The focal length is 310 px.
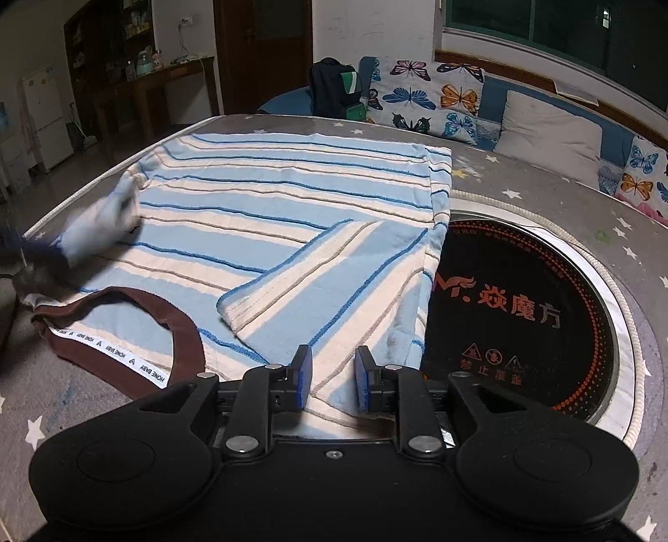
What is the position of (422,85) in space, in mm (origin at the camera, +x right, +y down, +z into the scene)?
(459, -1010, 1355)

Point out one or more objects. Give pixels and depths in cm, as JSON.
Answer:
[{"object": "brown collar", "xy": [175, 329], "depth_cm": 17.8}, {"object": "dark backpack", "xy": [334, 92], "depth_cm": 118.0}, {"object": "round black induction plate", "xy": [522, 317], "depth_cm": 20.1}]

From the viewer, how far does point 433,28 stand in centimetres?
133.7

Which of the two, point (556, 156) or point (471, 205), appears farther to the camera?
point (556, 156)

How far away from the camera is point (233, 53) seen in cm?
193.2

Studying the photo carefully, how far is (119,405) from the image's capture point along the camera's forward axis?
0.480 ft

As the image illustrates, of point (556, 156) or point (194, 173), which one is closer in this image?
point (194, 173)

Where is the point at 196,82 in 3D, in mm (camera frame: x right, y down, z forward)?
(-1202, -1717, 2136)

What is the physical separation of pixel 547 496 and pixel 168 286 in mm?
243

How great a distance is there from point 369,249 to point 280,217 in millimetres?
90

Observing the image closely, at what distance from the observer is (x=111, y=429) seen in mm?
50

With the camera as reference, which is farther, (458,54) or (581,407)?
(458,54)

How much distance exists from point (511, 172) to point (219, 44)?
2.534m

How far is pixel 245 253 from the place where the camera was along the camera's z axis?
23.8 centimetres

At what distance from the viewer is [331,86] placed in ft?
3.817

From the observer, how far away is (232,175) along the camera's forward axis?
342 millimetres

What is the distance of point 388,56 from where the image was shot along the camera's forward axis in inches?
60.92

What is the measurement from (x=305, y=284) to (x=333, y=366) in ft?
0.212
